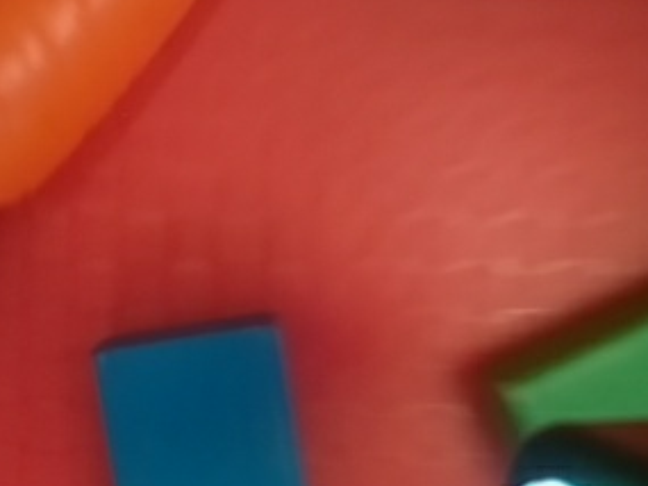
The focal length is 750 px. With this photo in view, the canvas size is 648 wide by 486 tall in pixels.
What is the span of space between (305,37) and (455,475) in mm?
81

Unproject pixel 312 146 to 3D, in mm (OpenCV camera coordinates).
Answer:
(-2, -17, 131)

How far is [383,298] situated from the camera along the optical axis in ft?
0.434

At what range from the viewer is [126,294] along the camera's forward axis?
128mm

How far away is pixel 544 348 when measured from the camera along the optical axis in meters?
0.133

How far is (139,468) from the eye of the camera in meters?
0.118

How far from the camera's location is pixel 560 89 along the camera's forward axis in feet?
0.443

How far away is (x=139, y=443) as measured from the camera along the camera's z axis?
118 millimetres

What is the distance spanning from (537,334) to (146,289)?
0.225 ft

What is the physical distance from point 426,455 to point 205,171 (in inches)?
2.46

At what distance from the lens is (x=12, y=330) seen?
0.414 feet

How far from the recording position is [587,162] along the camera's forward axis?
0.445ft

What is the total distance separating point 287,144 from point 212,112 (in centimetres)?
1.4

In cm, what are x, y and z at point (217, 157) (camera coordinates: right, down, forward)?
(-1.8, -1.5, 12.9)

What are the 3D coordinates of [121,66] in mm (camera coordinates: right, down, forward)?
(-32, -28, 117)

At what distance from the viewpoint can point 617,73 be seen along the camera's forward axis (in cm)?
13.6
